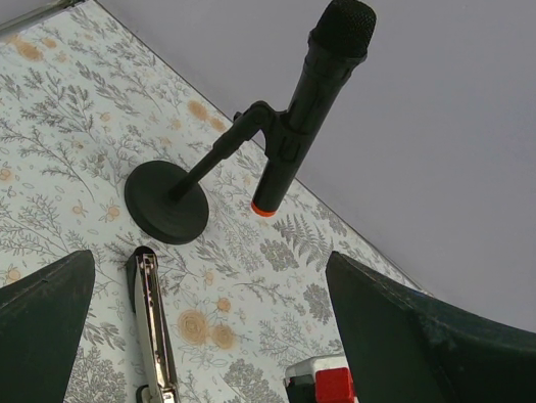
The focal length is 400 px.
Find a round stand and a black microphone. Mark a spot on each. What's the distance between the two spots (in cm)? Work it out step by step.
Round stand: at (176, 223), depth ≈ 48.2 cm
Black microphone: at (339, 39), depth ≈ 30.7 cm
Offset in the image plane ≈ 20.4 cm
Depth offset = 48.2 - 30.7 = 17.5 cm
Distance = √(offset in the image plane² + depth offset²) = √(20.4² + 17.5²) = 26.9 cm
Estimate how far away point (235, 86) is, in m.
0.670
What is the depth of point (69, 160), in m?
0.454
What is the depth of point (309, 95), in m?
0.351
